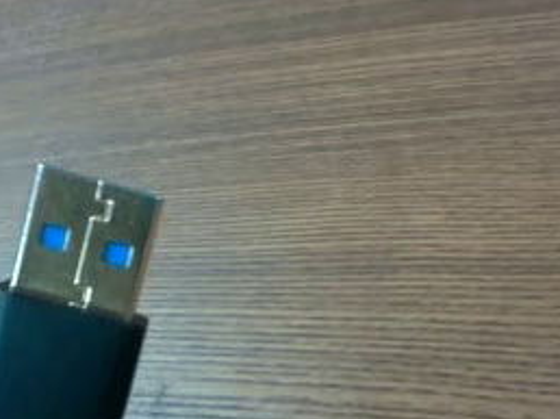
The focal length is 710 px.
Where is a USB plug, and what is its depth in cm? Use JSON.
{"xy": [90, 222], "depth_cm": 9.4}
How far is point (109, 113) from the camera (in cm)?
28.3
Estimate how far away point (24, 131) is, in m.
0.294
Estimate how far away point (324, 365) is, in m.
0.211
